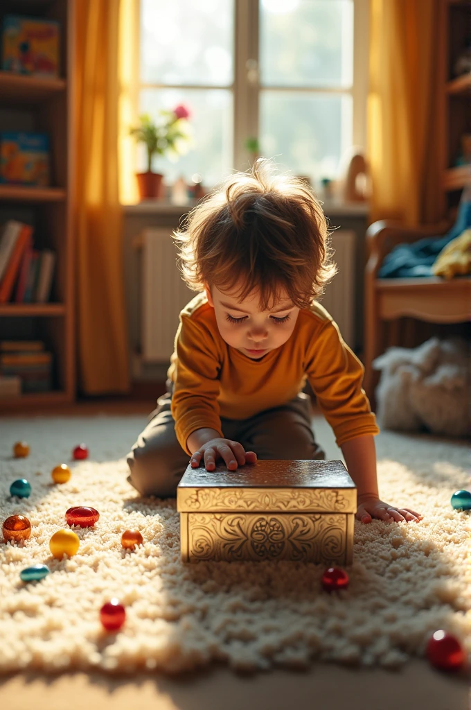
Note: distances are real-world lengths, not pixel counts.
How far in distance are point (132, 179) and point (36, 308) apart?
0.67 meters

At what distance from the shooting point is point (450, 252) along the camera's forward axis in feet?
6.18

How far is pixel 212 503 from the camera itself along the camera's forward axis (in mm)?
784

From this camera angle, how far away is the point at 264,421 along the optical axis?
1.20 meters

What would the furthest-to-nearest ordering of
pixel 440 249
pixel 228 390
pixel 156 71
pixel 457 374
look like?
pixel 156 71, pixel 440 249, pixel 457 374, pixel 228 390

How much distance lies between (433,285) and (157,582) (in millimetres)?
1346

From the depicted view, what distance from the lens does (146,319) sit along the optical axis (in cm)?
244

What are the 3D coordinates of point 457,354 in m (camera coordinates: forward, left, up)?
(1.86, -0.61, 0.00)

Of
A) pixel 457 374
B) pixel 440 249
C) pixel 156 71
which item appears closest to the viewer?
pixel 457 374

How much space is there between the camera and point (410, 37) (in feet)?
8.21

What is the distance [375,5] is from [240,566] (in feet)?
7.80

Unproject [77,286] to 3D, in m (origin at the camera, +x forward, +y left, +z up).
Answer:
(2.41, 0.56, 0.24)

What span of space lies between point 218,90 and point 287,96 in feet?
0.90

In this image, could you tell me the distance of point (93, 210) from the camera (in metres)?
2.41

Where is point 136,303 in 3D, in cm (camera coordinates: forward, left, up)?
(257, 38, 20)

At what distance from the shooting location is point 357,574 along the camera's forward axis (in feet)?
2.57

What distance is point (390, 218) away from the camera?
253 centimetres

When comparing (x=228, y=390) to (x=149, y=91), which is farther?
(x=149, y=91)

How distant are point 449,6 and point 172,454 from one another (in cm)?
214

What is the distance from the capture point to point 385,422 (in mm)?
1877

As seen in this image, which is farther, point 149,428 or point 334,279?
point 334,279

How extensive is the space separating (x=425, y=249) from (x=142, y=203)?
39.9 inches
